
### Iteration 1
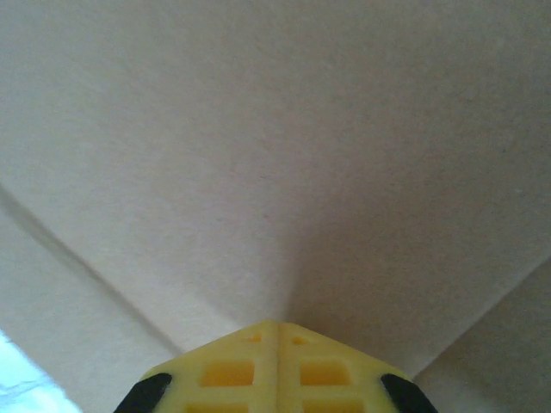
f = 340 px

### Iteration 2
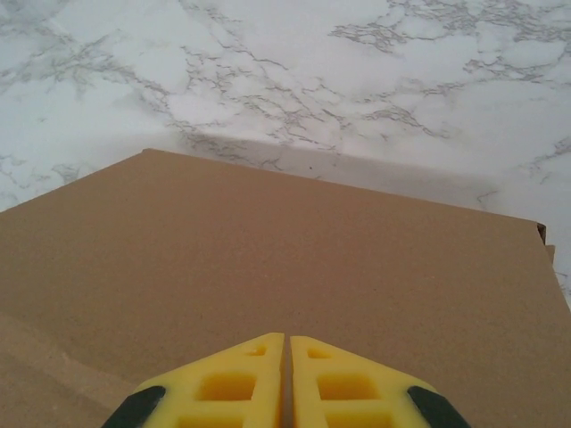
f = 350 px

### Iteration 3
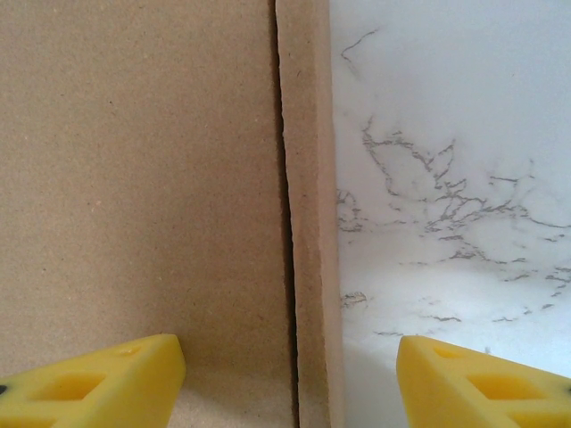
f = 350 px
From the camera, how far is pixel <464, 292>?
~119 mm

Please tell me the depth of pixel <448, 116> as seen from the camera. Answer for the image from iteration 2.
~265 mm

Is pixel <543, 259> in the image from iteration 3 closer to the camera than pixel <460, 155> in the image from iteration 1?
no

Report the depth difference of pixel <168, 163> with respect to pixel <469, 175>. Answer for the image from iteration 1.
~26 mm

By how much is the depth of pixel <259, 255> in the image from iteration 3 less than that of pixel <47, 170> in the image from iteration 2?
240 mm

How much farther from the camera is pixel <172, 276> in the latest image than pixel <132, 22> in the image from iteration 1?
24 mm

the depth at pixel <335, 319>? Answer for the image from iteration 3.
~127 mm

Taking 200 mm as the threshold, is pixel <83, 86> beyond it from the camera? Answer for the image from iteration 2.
yes

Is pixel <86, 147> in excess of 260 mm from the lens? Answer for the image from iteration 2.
yes

